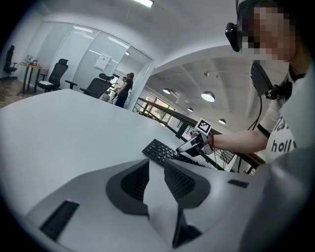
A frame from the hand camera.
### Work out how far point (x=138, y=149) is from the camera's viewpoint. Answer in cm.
26.9 cm.

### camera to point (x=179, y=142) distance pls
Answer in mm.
607 mm.

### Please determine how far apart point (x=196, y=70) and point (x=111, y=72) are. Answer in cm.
351.6 cm.

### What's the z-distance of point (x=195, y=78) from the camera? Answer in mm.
3424 mm.

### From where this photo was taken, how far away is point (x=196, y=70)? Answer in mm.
2792 mm.

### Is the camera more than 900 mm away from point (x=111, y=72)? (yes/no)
Yes.

